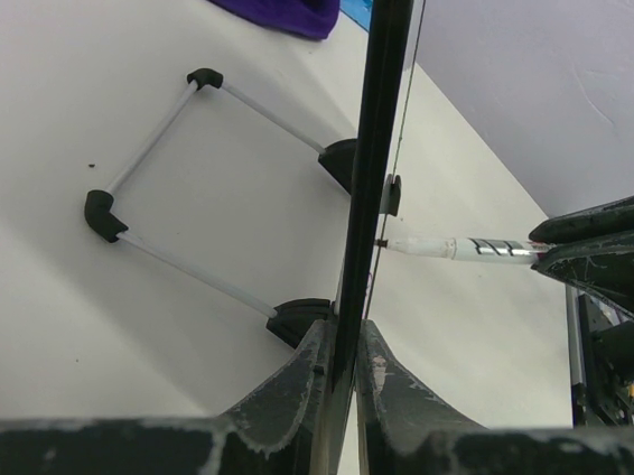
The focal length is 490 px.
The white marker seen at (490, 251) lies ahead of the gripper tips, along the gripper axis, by 5.7 centimeters.
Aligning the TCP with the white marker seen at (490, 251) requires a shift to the right.
